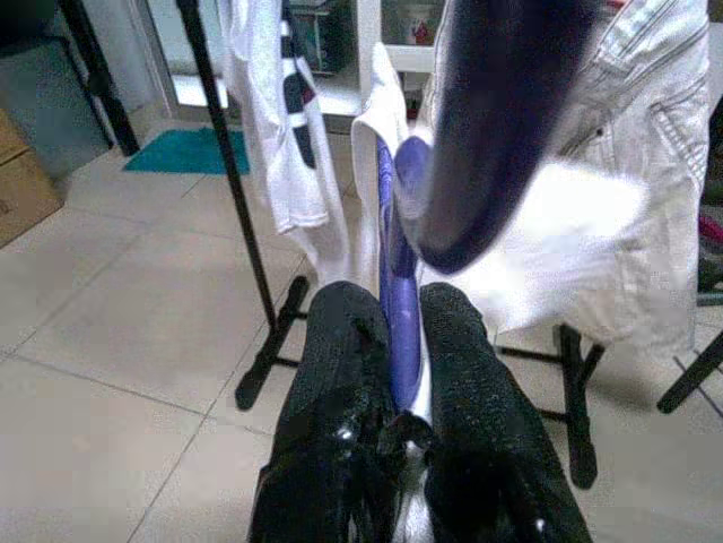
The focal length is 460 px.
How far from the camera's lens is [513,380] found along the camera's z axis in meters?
0.072

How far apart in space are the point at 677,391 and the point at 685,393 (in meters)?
0.019

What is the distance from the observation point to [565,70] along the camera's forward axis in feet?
0.175

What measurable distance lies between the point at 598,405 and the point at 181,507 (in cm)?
79.8

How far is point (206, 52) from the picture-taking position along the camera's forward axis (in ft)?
2.066

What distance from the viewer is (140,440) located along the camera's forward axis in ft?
2.826

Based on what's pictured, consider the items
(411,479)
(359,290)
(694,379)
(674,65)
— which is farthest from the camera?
(694,379)

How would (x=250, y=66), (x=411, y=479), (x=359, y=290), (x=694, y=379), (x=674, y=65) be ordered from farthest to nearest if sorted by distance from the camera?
(x=694, y=379), (x=250, y=66), (x=674, y=65), (x=359, y=290), (x=411, y=479)

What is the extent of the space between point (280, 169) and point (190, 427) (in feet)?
1.918

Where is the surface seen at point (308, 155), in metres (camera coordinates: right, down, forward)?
(-0.061, -0.126, 0.531)

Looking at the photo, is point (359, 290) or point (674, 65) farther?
point (674, 65)

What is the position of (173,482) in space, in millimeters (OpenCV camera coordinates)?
(-335, 391, 806)

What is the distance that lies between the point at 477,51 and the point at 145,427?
997mm

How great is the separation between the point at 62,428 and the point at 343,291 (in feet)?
3.406

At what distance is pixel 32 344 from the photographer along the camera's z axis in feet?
3.424

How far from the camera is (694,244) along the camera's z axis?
47.2 cm

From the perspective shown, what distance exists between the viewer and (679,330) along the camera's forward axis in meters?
0.514

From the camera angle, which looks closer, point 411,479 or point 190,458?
point 411,479

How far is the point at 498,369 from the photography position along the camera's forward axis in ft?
0.230

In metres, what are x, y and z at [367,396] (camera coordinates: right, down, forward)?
(0.001, 0.018, 0.063)

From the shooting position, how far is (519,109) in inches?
2.13

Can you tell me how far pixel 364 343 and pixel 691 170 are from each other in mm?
492

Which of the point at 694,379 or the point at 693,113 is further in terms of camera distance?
the point at 694,379
